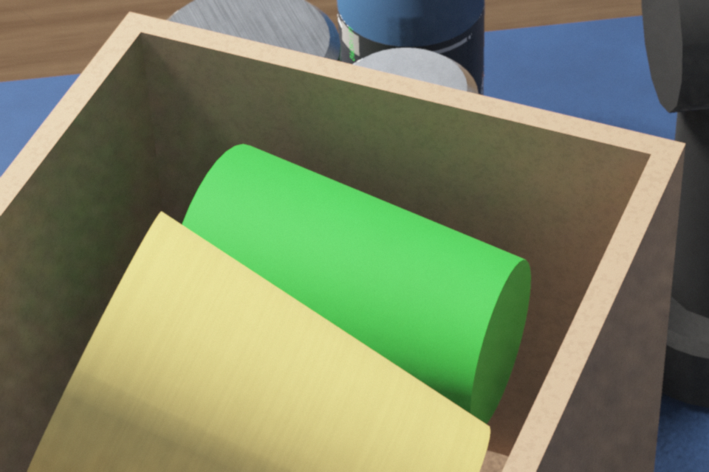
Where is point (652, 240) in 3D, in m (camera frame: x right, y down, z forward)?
(0.094, 0.002, 0.692)

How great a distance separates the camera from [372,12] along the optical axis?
2.848ft

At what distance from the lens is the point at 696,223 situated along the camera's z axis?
31.77 inches

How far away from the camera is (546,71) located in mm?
1000

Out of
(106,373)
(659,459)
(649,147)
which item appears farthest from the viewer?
(659,459)

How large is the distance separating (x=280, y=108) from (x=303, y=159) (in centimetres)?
2.3

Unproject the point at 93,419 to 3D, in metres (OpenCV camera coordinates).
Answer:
(-0.070, 0.049, 0.590)

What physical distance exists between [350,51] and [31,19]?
1.685 ft

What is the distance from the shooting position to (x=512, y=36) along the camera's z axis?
40.13 inches

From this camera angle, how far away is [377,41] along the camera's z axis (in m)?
0.877

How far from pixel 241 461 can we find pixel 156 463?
0.91 inches

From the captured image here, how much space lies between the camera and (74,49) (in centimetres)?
138.3

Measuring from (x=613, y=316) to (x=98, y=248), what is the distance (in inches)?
7.87

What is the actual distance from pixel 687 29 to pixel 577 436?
0.156m

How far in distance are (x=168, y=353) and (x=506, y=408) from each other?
248mm

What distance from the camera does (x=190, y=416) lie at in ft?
1.941

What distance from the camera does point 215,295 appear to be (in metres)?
0.604

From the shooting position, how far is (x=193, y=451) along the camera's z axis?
1.947 ft

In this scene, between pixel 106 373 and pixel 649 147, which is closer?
pixel 106 373

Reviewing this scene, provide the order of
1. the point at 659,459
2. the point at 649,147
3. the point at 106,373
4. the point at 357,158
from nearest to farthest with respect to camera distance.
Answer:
the point at 106,373
the point at 649,147
the point at 357,158
the point at 659,459

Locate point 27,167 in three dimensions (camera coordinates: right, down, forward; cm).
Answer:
(-10.5, -2.2, 70.7)

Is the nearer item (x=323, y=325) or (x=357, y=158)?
(x=323, y=325)
